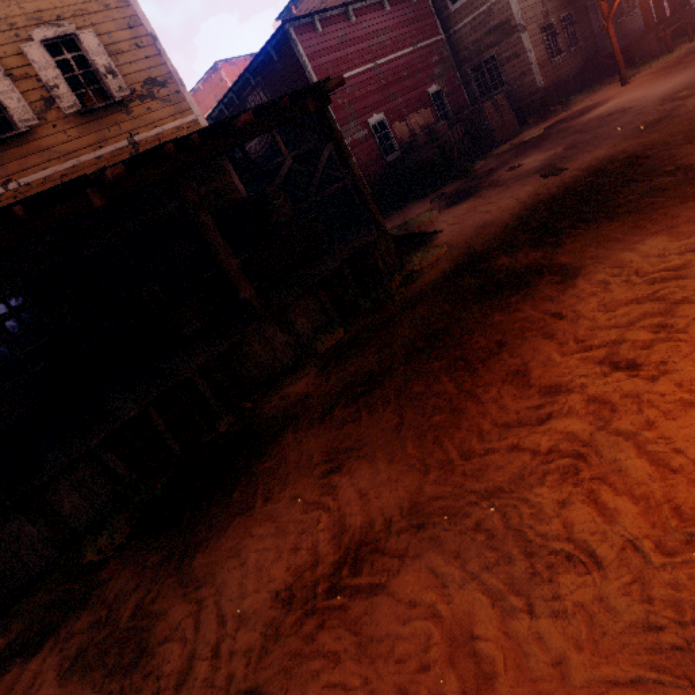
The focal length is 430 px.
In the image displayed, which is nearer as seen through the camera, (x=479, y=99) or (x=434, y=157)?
(x=434, y=157)

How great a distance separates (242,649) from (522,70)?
2148 centimetres

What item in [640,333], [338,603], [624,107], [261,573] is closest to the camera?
[338,603]

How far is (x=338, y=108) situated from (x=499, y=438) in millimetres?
14735

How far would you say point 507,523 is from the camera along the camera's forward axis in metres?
2.86

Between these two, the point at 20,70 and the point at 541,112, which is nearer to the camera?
the point at 20,70

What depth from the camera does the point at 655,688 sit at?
6.26 ft

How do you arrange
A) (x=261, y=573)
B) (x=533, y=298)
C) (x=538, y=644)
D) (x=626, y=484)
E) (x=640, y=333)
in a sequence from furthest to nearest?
(x=533, y=298) → (x=640, y=333) → (x=261, y=573) → (x=626, y=484) → (x=538, y=644)

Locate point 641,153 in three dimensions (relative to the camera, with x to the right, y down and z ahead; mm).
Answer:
(5376, -3580, 7966)

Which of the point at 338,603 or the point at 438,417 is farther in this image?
the point at 438,417

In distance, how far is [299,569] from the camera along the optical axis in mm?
3323

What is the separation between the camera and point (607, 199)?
683cm

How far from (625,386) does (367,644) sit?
2552mm

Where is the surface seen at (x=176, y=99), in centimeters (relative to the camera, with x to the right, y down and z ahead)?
(-400, -580, 961)

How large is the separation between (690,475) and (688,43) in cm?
2178

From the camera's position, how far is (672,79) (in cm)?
1231

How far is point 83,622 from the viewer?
4.01m

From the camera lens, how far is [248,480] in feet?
15.6

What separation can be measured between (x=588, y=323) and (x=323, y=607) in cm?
342

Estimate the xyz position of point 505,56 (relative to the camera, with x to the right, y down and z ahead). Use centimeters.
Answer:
(657, -1224, 1771)

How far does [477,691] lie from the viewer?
7.19ft

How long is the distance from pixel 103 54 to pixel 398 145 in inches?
429

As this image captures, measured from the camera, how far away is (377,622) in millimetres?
2713
